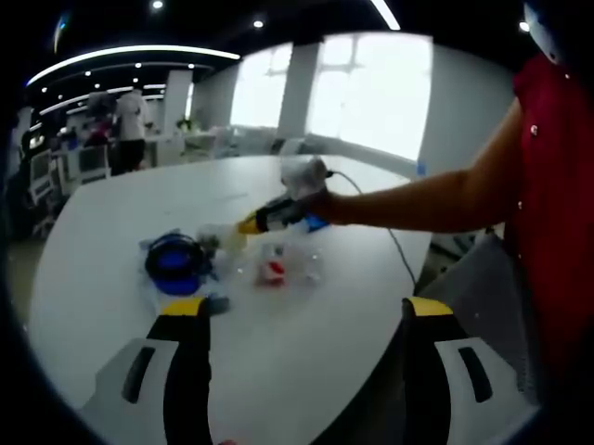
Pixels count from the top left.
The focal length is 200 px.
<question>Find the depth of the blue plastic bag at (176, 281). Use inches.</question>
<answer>9.6 inches from the camera.</answer>
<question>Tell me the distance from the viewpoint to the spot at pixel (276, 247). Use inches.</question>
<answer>Roughly 12.4 inches.</answer>
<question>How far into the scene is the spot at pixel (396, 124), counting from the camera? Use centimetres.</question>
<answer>Depth: 204.2 centimetres.</answer>
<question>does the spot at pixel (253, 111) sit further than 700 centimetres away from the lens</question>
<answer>no</answer>
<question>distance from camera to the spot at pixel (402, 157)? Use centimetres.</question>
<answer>It's about 208.8 centimetres away.</answer>
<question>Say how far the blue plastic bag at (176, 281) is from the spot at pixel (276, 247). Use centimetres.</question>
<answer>About 17.3 centimetres apart.</answer>
